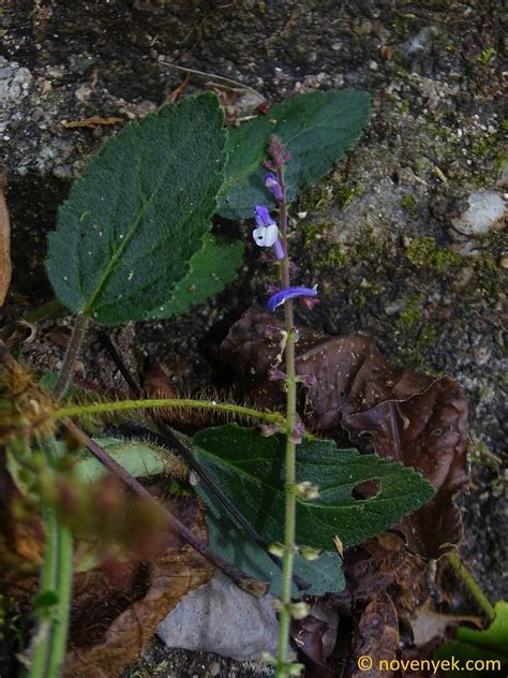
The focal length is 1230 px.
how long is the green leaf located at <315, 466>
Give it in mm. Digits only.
72
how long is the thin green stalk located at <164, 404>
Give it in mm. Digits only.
69
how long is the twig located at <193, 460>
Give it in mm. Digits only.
107
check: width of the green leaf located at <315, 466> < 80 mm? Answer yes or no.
Yes
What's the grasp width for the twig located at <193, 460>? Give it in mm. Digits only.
3
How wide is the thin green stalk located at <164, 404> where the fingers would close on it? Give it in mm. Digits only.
3
